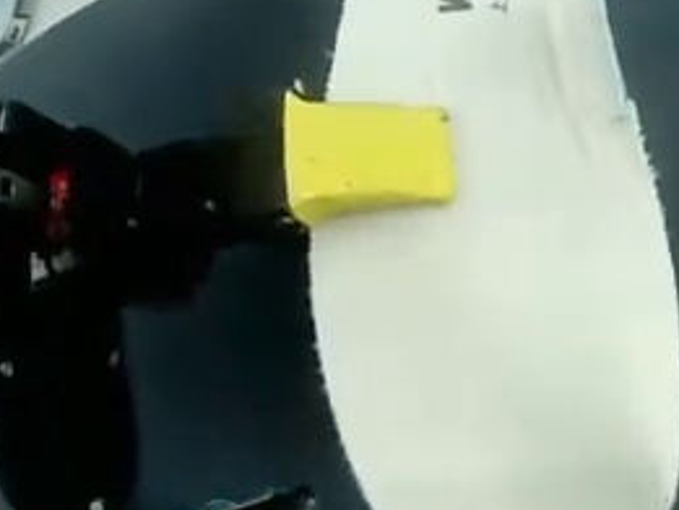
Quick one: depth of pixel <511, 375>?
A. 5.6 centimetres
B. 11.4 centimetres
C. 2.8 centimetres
B. 11.4 centimetres
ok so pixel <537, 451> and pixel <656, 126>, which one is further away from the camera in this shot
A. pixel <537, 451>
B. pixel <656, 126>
B. pixel <656, 126>
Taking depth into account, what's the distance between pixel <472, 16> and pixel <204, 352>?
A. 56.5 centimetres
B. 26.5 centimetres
B. 26.5 centimetres
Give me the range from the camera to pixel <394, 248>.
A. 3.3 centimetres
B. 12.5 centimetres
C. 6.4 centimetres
B. 12.5 centimetres
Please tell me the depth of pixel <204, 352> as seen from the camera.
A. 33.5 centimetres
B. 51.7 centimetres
A. 33.5 centimetres
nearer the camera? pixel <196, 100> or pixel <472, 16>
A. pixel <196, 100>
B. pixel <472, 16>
B. pixel <472, 16>
